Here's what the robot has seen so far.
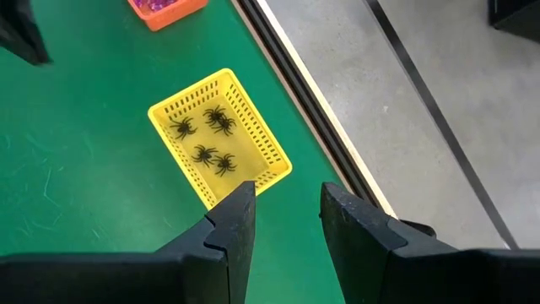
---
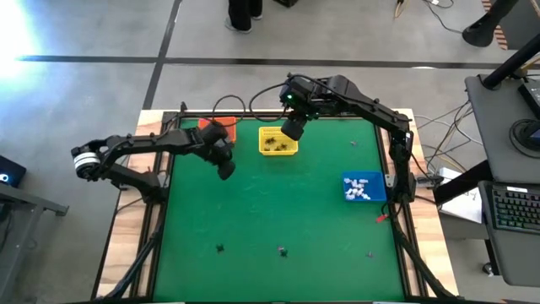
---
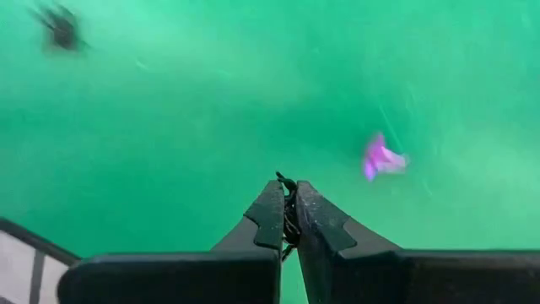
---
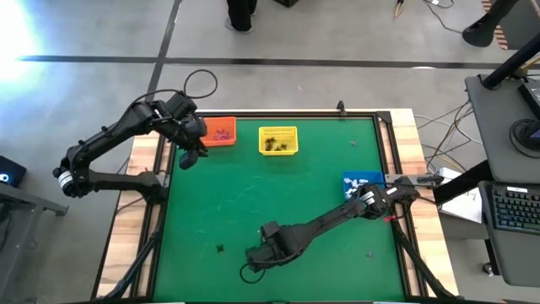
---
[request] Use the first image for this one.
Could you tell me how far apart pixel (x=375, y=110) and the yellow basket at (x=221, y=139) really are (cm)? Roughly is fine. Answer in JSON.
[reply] {"estimate_cm": 121}
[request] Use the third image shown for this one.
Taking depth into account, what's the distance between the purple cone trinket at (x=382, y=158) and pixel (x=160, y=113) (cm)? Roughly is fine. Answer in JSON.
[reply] {"estimate_cm": 14}
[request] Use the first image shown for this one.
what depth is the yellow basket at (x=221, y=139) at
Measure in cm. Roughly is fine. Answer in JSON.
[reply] {"estimate_cm": 38}
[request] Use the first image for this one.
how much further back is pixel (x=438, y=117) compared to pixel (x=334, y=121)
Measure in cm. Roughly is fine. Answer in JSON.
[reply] {"estimate_cm": 110}
